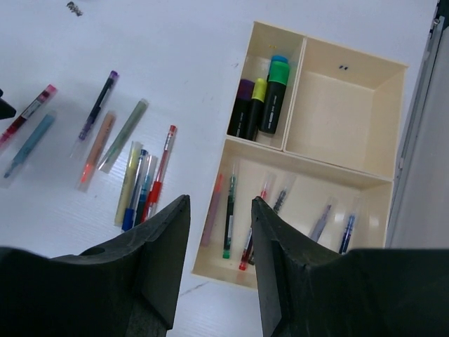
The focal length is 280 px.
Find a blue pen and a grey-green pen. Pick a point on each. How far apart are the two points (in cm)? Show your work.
Blue pen: at (45, 123), depth ≈ 38.0 cm
Grey-green pen: at (114, 150), depth ≈ 38.6 cm
Gap in the image plane ≈ 10.2 cm
Depth gap = 38.6 − 38.0 = 0.6 cm
Distance = √(gap in the image plane² + depth gap²) = √(10.2² + 0.6²) = 10.2 cm
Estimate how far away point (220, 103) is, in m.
0.417
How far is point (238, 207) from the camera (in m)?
0.390
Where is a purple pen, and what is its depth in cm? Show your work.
Location: (113, 77)
Edge pixels: (72, 156), (116, 71)
Size in the image = √((116 − 72)² + (156 − 71)²) = 96 px
True size ≈ 13.7 cm
Distance = focal length × true size / size in the image = 280 × 13.7 / 96 = 40.0 cm
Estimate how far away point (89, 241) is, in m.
0.366
